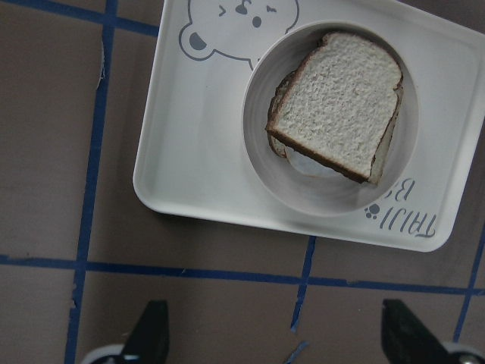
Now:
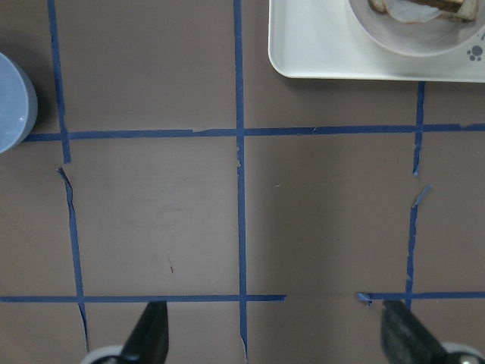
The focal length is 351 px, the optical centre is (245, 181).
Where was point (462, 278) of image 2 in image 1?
out of view
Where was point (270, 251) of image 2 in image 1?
out of view
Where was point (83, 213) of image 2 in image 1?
out of view
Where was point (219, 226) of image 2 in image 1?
out of view
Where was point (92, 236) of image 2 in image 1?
out of view
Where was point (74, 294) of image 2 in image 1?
out of view
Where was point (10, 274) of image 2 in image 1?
out of view
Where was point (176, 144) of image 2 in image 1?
out of view
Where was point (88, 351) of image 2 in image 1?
out of view
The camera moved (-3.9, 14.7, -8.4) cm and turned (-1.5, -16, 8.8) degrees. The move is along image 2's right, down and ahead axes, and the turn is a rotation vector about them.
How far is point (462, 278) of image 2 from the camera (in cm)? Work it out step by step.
Same point in image 1: out of view, so can't triangulate
Depth: about 50.2 cm
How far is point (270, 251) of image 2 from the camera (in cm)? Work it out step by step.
Same point in image 1: out of view, so can't triangulate
Depth: about 50.6 cm
